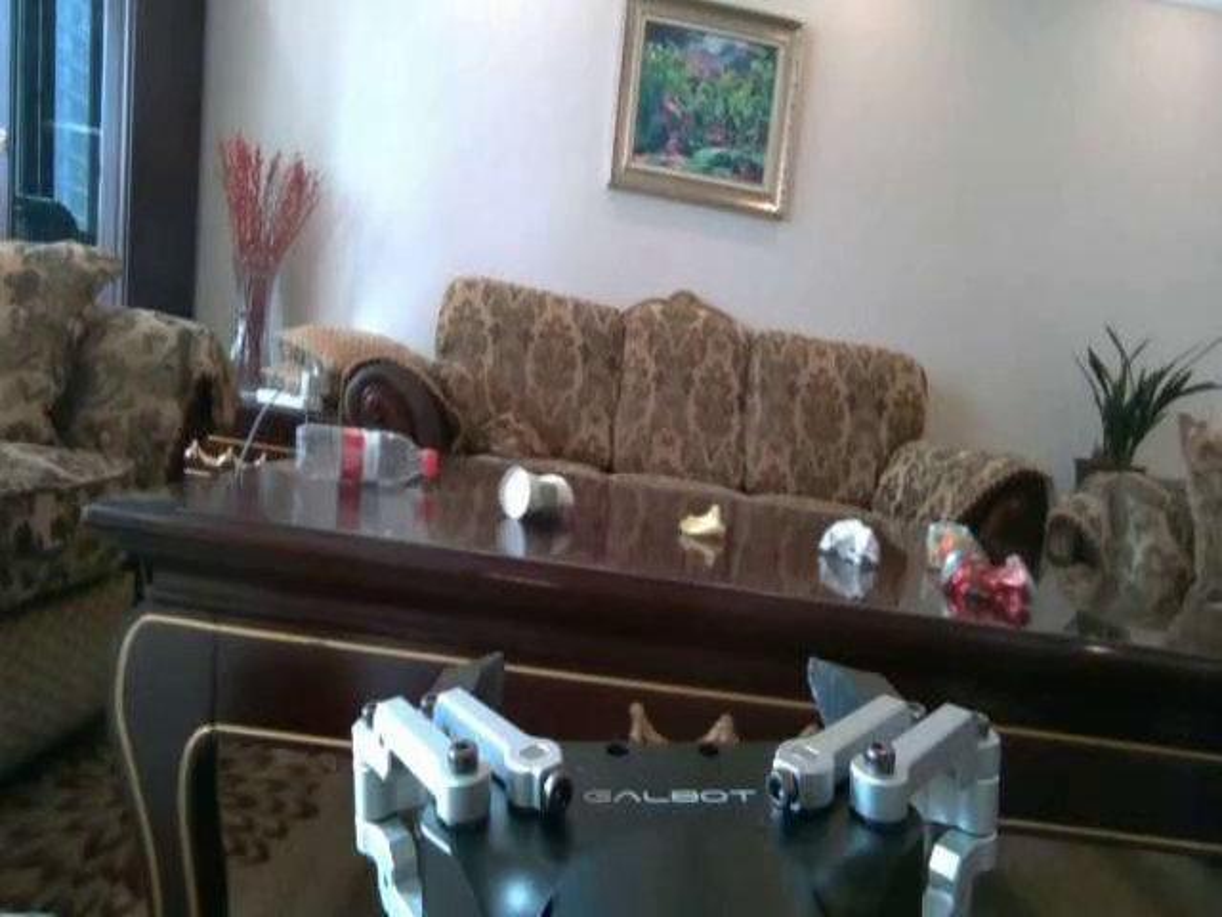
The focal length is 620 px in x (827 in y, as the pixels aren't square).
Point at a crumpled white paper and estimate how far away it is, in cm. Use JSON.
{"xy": [850, 543], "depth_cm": 96.8}
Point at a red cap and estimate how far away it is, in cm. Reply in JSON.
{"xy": [430, 463], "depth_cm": 99.8}
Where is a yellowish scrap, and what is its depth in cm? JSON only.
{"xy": [703, 520], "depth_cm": 97.5}
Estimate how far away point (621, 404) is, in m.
2.515
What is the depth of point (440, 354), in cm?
244.7
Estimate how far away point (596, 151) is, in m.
2.770
